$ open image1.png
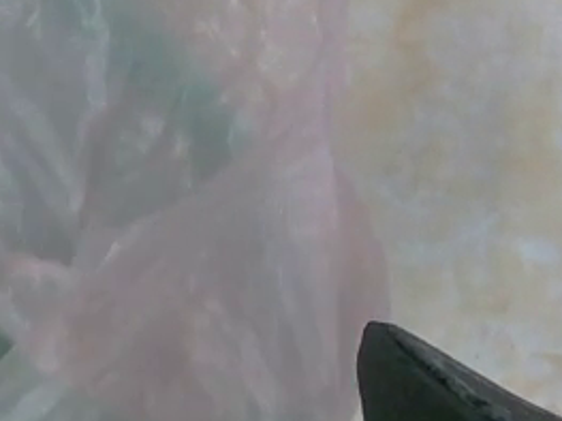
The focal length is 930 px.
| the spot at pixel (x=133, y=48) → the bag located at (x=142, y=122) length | 1.9 cm |
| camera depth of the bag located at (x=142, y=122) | 23.2 cm |
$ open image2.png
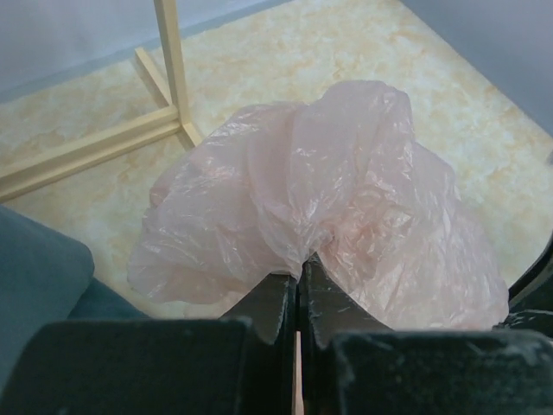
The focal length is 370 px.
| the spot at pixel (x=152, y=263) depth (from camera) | 14.9 cm |
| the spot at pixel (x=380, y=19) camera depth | 66.1 cm |
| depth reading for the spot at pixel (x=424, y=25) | 67.0 cm |
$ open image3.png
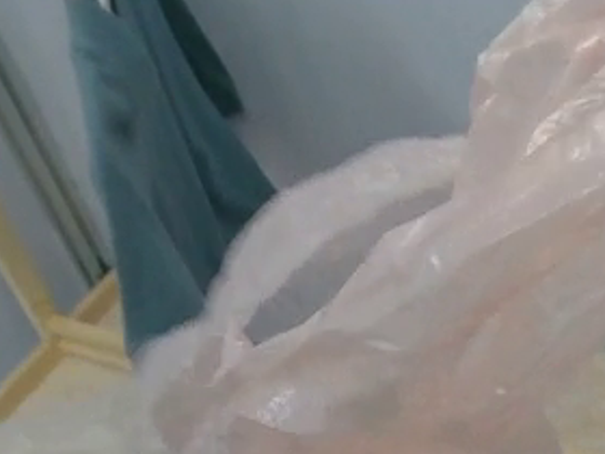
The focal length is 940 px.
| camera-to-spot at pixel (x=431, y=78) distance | 70.5 cm |
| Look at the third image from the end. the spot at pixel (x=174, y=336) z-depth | 22.5 cm |
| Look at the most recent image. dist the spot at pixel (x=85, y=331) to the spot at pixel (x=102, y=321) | 4.7 cm |
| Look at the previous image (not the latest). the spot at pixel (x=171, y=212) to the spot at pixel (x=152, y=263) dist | 2.2 cm |
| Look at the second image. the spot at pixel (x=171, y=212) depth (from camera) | 14.5 cm |
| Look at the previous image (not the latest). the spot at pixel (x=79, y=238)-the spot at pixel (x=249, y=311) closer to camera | the spot at pixel (x=249, y=311) |
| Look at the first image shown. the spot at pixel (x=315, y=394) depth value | 23.2 cm |
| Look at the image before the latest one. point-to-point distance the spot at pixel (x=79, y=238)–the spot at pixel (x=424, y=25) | 66.4 cm |
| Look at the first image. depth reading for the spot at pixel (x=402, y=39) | 53.6 cm |
